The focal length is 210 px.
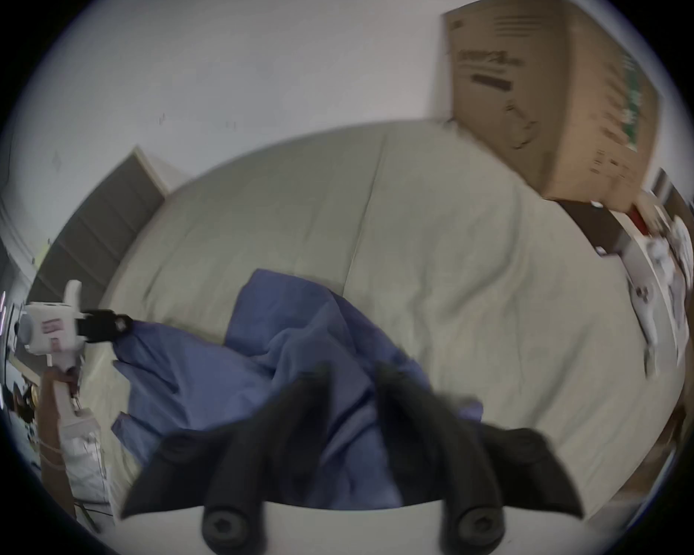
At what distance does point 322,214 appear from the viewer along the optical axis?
1.209 ft

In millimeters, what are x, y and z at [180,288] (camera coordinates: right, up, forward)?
(-339, -23, 344)

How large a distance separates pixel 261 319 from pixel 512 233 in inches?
15.52

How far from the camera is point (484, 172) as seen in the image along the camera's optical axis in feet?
1.22

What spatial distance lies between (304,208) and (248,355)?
0.28 meters

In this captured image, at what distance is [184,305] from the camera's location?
31.3 centimetres

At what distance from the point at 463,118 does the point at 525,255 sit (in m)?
0.66

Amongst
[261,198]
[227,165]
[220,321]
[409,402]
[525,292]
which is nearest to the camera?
[409,402]

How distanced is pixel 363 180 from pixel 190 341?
16.96 inches

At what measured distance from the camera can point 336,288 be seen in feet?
0.89

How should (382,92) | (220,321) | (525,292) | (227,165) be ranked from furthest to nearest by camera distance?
1. (227,165)
2. (382,92)
3. (220,321)
4. (525,292)

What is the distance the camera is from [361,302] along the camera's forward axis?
25.1 centimetres

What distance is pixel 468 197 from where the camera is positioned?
327 millimetres

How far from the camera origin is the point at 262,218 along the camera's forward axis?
15.97 inches

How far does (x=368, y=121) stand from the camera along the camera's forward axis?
0.70 metres

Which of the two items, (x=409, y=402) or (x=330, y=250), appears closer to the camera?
(x=409, y=402)

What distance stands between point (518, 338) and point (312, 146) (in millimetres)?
749

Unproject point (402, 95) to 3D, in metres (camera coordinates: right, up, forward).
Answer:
(0.213, 0.706, 0.599)

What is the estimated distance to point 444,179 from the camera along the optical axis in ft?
1.21

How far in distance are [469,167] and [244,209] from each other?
534mm

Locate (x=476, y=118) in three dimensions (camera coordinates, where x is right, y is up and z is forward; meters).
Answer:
(0.422, 0.523, 0.477)

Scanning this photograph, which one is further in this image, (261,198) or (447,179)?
(261,198)

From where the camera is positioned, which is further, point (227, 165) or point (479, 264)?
point (227, 165)
